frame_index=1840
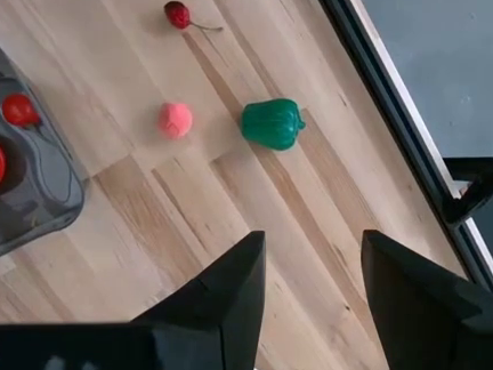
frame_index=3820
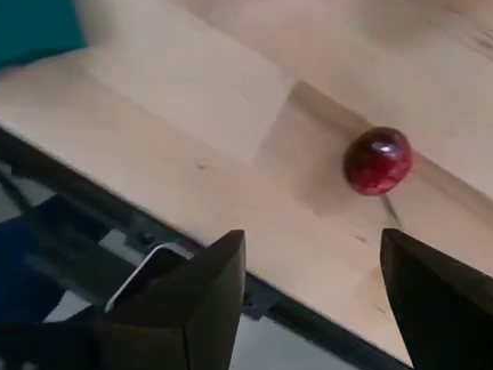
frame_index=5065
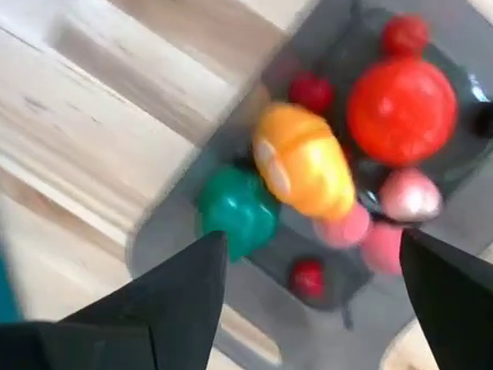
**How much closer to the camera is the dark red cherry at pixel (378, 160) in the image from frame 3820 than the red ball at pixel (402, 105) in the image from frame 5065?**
6.4 cm

